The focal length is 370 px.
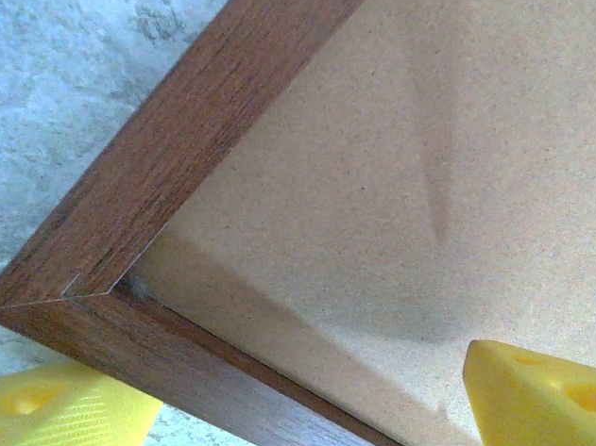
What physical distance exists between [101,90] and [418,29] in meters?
0.064

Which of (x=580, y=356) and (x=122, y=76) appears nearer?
(x=122, y=76)

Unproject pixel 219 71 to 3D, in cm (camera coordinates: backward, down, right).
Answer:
(-6.4, -2.6, -1.4)

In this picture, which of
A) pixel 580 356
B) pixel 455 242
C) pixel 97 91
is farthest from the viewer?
pixel 580 356

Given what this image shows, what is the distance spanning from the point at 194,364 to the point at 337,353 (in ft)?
0.123

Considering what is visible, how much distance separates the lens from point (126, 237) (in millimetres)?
69

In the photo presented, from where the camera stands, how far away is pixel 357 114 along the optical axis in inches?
3.10

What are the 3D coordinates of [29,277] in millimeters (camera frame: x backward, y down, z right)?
(-67, 10, -48)

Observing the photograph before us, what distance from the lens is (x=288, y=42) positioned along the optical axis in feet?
0.215

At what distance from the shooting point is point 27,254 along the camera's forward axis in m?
0.066

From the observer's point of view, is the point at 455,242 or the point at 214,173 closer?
the point at 214,173

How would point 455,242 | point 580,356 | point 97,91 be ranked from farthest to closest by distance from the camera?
point 580,356 > point 455,242 > point 97,91

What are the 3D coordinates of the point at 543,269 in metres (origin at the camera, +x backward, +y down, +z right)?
(-0.107, 0.014, 0.072)

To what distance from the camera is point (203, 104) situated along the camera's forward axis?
6.5 centimetres

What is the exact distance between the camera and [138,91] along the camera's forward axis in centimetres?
6.8

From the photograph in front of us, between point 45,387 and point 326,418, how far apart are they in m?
0.065

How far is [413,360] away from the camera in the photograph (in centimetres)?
10.6

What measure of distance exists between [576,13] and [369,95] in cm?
5.5

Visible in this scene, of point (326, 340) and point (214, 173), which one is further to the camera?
point (326, 340)

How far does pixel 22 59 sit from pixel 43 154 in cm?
1.6

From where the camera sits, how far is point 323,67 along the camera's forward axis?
0.074m

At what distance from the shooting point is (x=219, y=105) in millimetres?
66

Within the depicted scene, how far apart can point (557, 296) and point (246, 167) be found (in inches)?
4.09
